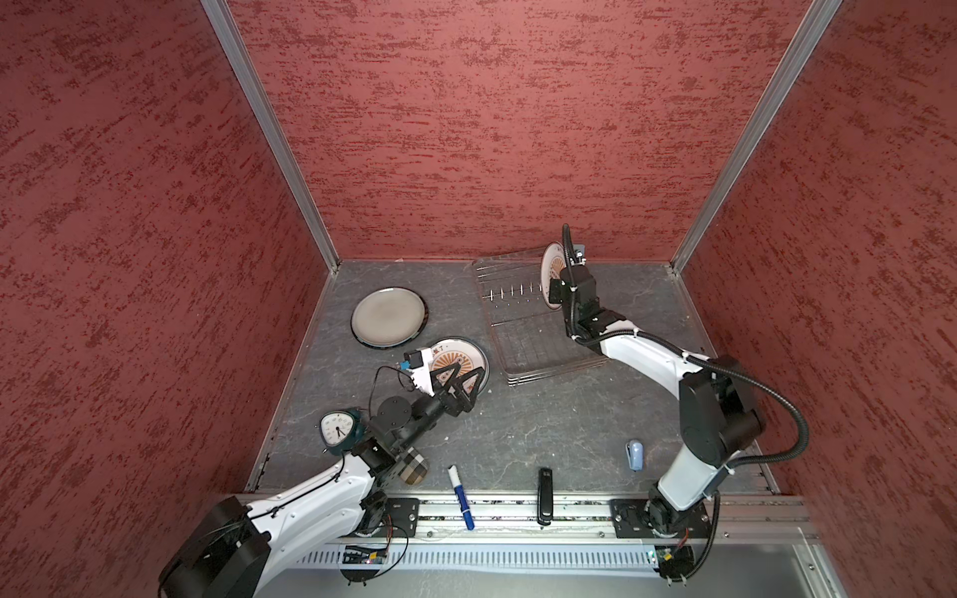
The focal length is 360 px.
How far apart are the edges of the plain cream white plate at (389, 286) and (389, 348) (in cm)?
20.5
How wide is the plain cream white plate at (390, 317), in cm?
22.1
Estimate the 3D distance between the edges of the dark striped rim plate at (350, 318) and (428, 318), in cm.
22.3
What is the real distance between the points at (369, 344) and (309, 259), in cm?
37.2
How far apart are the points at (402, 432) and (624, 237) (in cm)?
94.4
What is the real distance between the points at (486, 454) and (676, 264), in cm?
92.6
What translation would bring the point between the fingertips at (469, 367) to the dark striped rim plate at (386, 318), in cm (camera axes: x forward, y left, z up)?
28.8, 26.0, 8.7
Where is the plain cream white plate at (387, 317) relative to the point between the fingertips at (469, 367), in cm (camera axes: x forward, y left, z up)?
28.9, 25.8, 8.8
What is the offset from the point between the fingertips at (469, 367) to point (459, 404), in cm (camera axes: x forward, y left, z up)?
-7.2, 1.4, -5.9
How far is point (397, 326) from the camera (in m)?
1.042
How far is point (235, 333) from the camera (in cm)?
79.6
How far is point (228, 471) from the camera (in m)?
0.779
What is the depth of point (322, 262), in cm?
123.3
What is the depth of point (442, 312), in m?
1.113
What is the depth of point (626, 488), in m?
0.798
